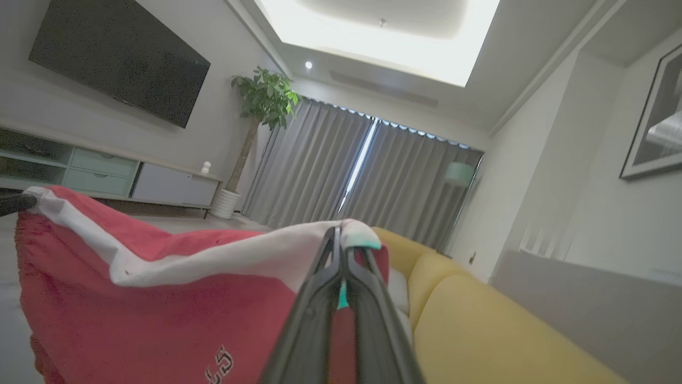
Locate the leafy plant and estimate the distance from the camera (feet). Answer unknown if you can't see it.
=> (264, 98), 10.0 ft
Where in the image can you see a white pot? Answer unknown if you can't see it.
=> (225, 204)
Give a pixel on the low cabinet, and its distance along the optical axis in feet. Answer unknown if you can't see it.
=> (106, 181), 6.2 ft
